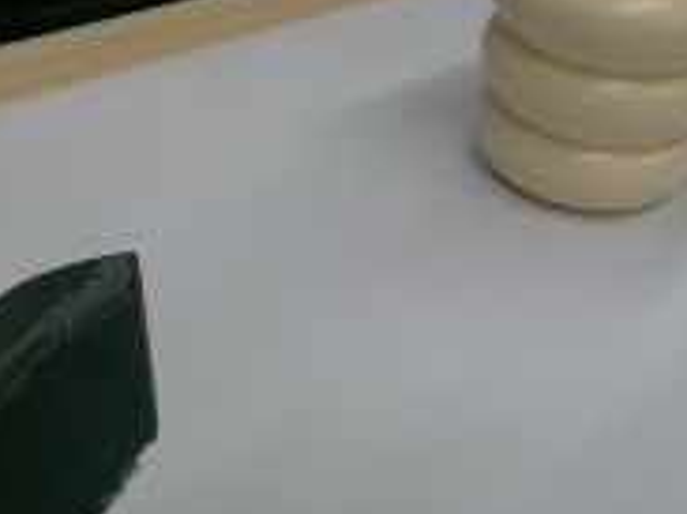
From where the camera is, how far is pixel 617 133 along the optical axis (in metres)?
0.299

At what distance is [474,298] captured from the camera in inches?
11.68

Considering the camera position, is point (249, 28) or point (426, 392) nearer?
point (426, 392)

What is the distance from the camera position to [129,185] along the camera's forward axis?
1.137 ft

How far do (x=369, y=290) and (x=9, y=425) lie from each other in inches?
9.21

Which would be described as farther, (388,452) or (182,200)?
(182,200)

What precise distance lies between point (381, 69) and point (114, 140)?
0.136 metres

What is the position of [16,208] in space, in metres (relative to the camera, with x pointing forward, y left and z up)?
(0.335, 0.123, 0.019)

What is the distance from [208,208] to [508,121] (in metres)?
0.125

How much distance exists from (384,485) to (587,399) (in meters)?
0.073

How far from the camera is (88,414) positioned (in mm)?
80

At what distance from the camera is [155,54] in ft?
1.548

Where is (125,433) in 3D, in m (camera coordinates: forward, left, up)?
(0.086, 0.021, -0.017)

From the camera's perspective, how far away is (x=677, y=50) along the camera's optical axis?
0.907 feet

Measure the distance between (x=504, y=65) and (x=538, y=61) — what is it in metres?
0.017

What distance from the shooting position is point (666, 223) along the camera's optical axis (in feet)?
1.082

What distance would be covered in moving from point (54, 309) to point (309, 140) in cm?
30.0

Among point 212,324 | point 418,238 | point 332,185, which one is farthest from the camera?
point 332,185

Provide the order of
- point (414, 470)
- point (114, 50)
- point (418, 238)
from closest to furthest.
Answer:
point (414, 470) < point (418, 238) < point (114, 50)

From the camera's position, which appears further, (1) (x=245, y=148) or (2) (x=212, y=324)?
(1) (x=245, y=148)

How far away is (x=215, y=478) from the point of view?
0.803 ft

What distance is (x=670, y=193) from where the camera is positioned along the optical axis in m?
0.327

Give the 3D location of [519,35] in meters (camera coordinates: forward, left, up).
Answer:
(0.306, -0.068, 0.086)
